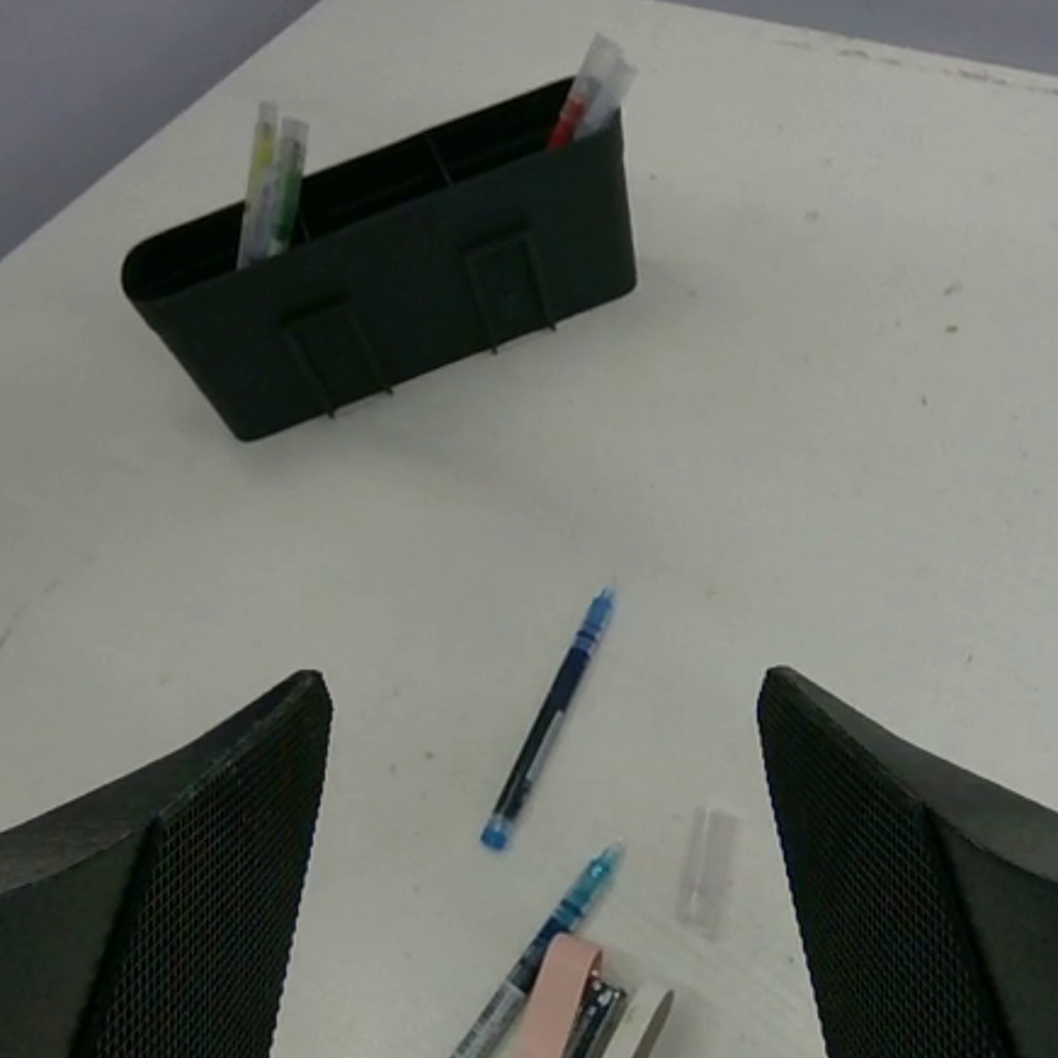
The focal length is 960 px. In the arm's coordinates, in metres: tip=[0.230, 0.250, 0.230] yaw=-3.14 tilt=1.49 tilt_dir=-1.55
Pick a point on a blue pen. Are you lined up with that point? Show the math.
Blue pen: pixel (552, 714)
Going straight down, the gripper lands at: (676, 971)
Gap right in the image: about -0.041 m
Gap up in the image: about 0.096 m
Image right, in the arm's axes = (cos(yaw), sin(yaw)) = (cos(-3.14), sin(-3.14)) = (-1.000, -0.002)
Image up, in the arm's axes = (-sin(yaw), cos(yaw)) = (0.002, -1.000)
Move = gap right * image right + gap up * image up = -0.041 * (-1.000, -0.002) + 0.096 * (0.002, -1.000) = (0.041, -0.096) m
New position = tip + move = (0.230, 0.250) + (0.041, -0.096) = (0.271, 0.154) m
Length of the move = sqrt(0.041^2 + (-0.096)^2) = 0.104 m
Lined up (within 0.02 m)? 0.104 >= 0.02, so no
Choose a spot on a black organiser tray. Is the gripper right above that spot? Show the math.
Black organiser tray: pixel (445, 243)
Going straight down, the gripper lands at: (676, 971)
Gap right in the image: about -0.077 m
Gap up in the image: about 0.302 m
Image right, in the arm's axes = (cos(yaw), sin(yaw)) = (cos(-3.14), sin(-3.14)) = (-1.000, -0.002)
Image up, in the arm's axes = (-sin(yaw), cos(yaw)) = (0.002, -1.000)
Move = gap right * image right + gap up * image up = -0.077 * (-1.000, -0.002) + 0.302 * (0.002, -1.000) = (0.078, -0.302) m
New position = tip + move = (0.230, 0.250) + (0.078, -0.302) = (0.308, -0.052) m
Length of the move = sqrt(0.078^2 + (-0.302)^2) = 0.312 m
Lined up (within 0.02 m)? 0.312 >= 0.02, so no
